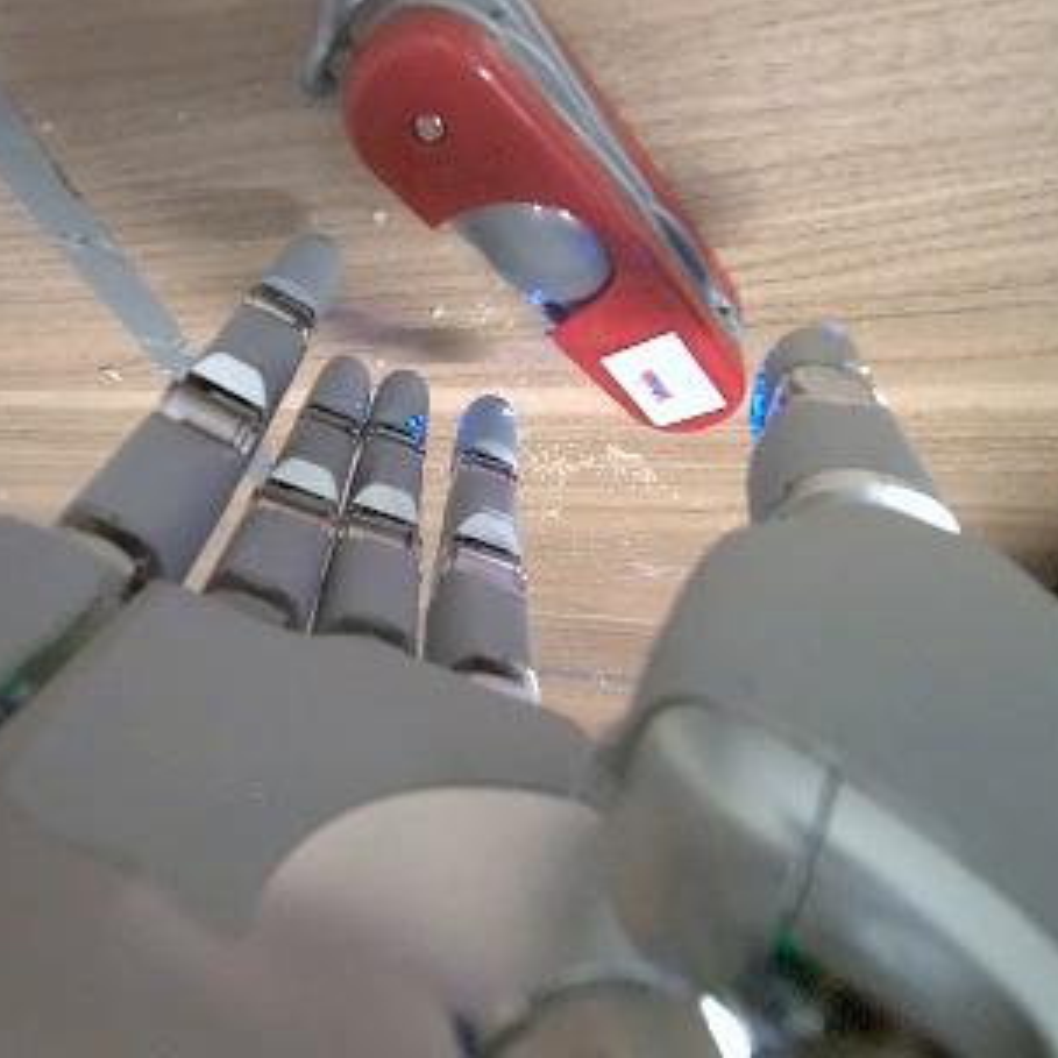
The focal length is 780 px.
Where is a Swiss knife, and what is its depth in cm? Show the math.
Pixel: (535, 200)
Endpoints: (396, 198), (592, 82)
Apparent span = sqrt((592 - 396)^2 + (198 - 82)^2) = 228 px
True span: about 4.0 cm
Distance = focal length * true span / apparent span = 780 * 4.0 / 228 = 13.7 cm
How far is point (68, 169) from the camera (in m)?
0.186
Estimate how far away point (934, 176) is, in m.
0.152
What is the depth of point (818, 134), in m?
0.148
